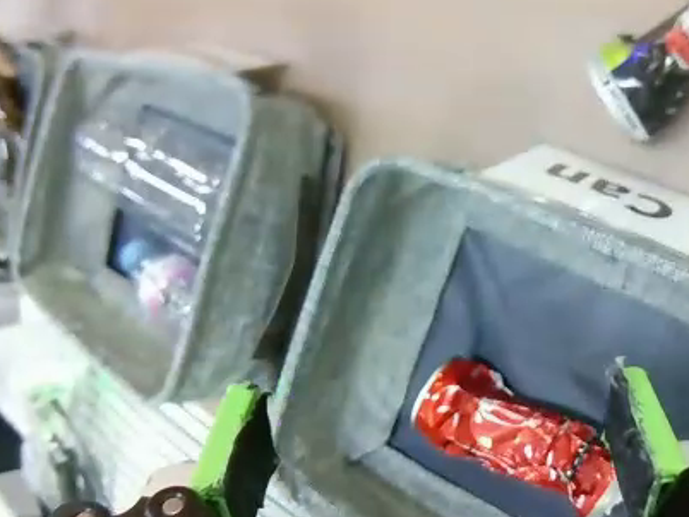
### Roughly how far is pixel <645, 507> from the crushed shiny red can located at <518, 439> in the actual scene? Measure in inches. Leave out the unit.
9.3

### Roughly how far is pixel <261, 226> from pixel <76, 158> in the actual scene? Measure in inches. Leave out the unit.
11.4

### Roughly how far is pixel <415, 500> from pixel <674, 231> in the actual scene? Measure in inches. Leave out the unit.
9.7

